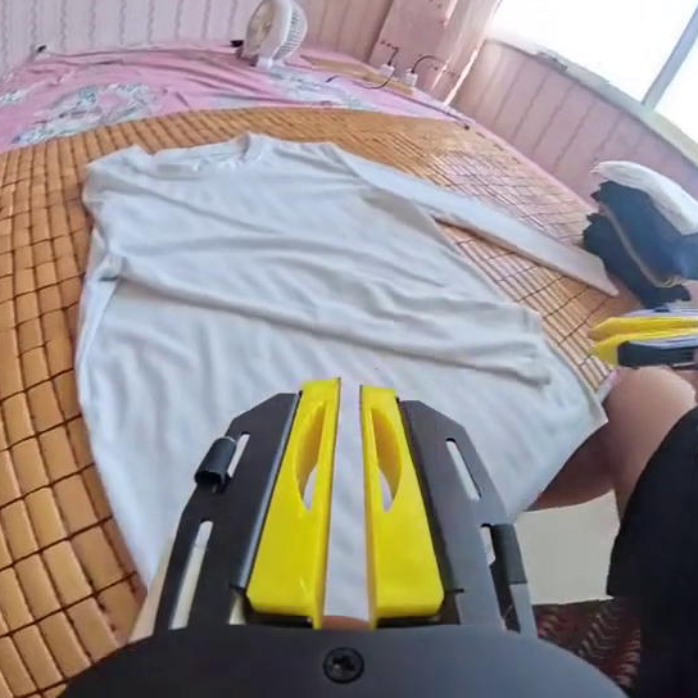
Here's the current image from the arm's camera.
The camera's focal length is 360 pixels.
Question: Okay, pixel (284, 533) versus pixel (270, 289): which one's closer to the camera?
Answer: pixel (284, 533)

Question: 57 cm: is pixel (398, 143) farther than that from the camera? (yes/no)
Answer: yes

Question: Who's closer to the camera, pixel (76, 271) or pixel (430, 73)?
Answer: pixel (76, 271)

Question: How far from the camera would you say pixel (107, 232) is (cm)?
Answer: 35.6

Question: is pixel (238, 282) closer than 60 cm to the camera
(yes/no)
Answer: yes

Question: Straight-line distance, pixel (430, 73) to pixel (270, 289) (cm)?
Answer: 188.7

